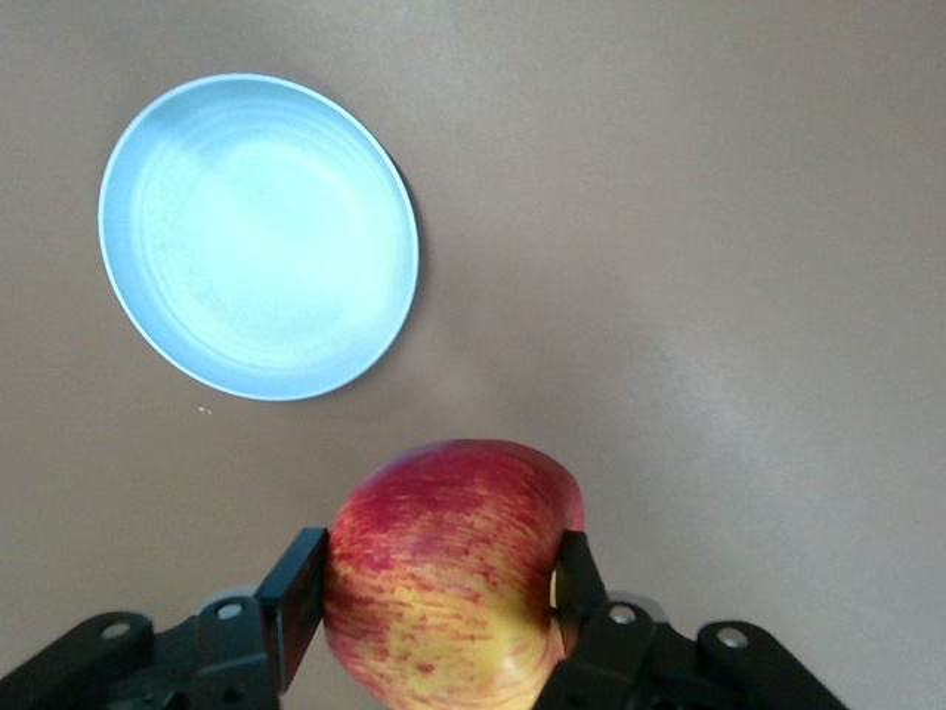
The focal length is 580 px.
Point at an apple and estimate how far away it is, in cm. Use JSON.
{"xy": [451, 568], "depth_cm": 12.2}
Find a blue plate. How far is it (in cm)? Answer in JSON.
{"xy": [259, 238], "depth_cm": 37.5}
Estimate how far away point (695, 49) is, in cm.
34.4
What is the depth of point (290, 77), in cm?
35.2
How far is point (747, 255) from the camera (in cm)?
37.8
